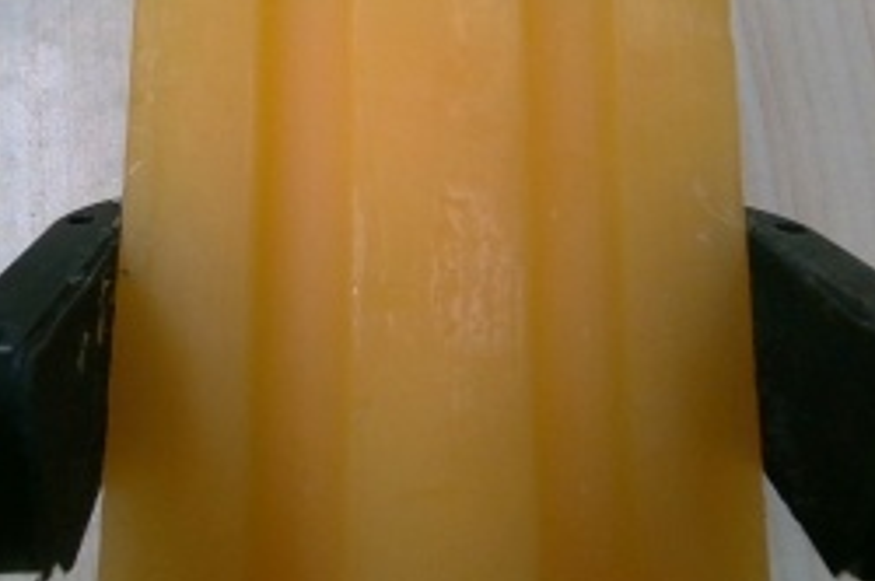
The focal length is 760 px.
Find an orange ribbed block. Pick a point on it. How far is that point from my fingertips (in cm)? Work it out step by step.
Where the fingertips would meet: pixel (405, 229), depth ≈ 11.2 cm
Orange ribbed block: pixel (435, 414), depth ≈ 7.5 cm
Ahead = object depth - fingertip depth = 7.5 - 11.2 = -3.7 cm
Right of the fingertips ≈ 0.0 cm
Down from the fingertips ≈ 1.6 cm
Distance = √(ahead² + right² + down²) = √((-3.7)² + 0.0² + 1.6²) = 4.0 cm
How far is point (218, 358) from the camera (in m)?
0.08
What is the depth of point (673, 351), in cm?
7.8
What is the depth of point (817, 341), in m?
0.07
